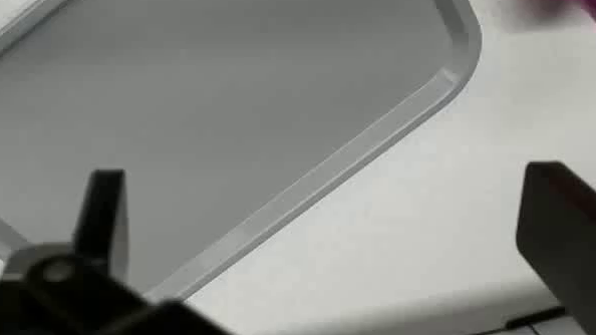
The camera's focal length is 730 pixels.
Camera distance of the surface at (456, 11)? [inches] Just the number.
23.9

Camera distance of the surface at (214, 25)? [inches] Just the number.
20.9

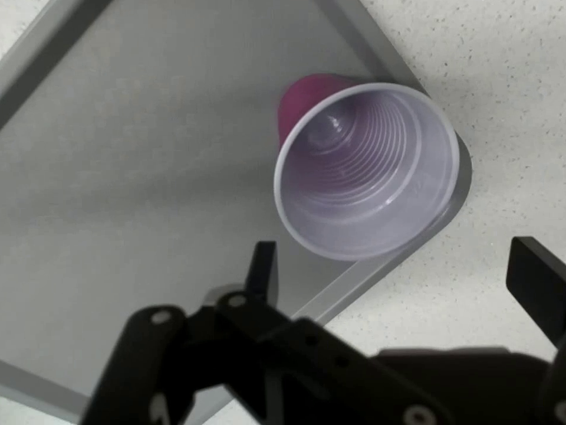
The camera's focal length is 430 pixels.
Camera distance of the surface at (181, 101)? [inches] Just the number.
11.5

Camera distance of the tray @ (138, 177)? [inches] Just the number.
12.3

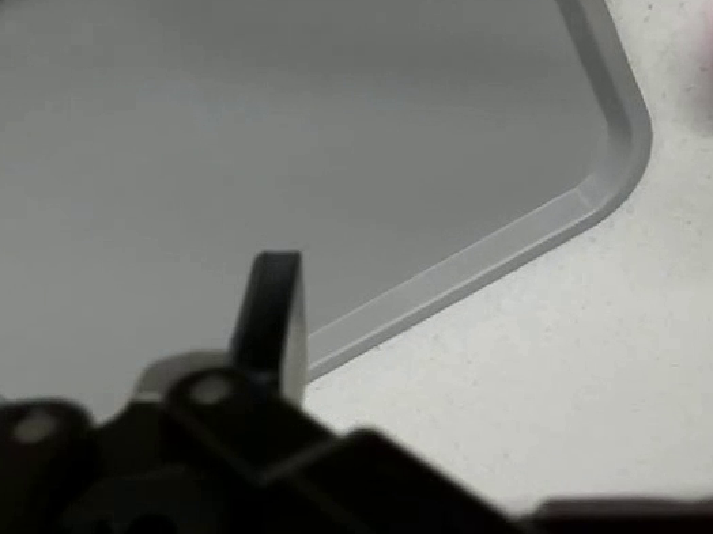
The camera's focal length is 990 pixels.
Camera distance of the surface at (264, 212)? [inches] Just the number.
21.3

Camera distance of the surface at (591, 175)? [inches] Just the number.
22.6

